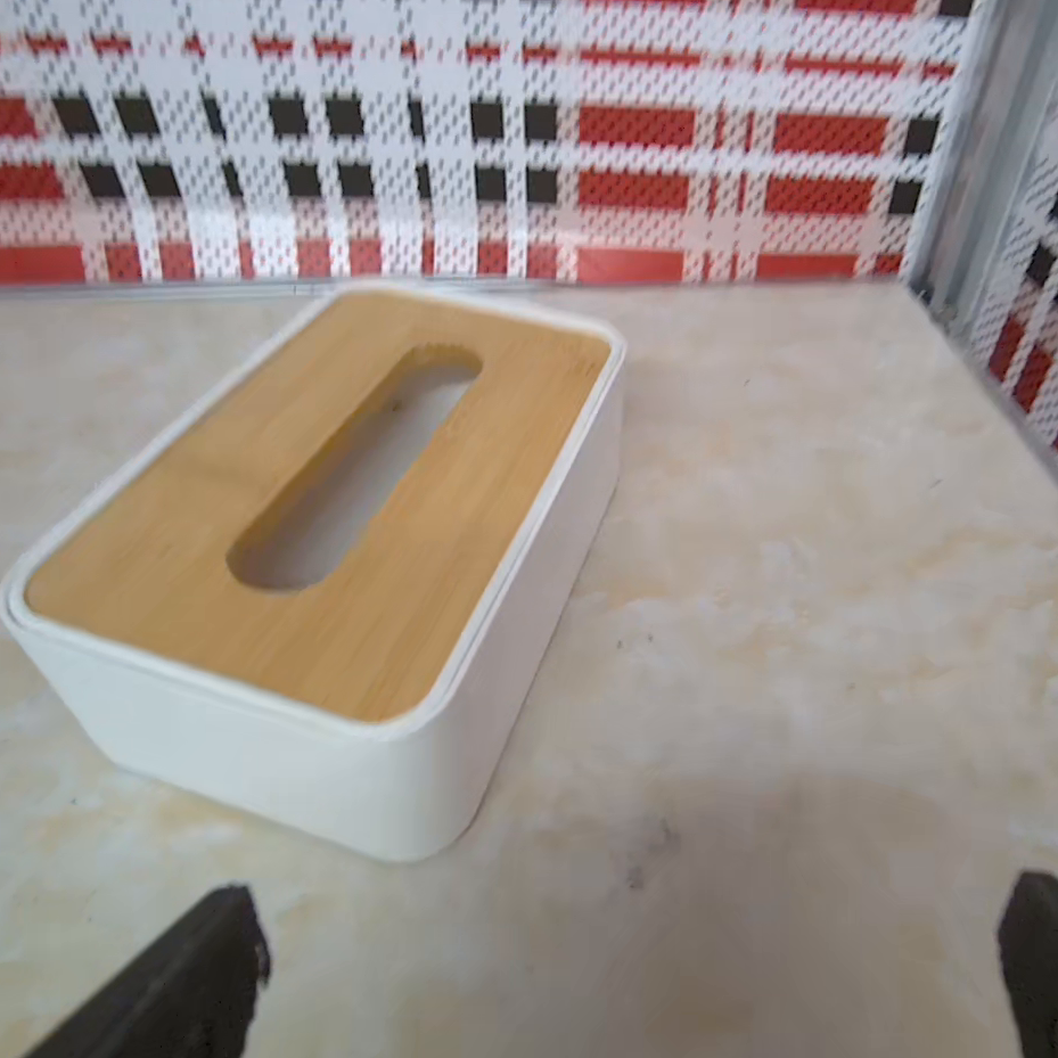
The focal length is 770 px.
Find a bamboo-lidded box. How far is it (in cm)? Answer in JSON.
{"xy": [284, 615], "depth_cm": 19.1}
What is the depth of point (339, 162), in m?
0.446
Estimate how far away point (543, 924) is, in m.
0.200
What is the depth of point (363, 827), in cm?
20.0
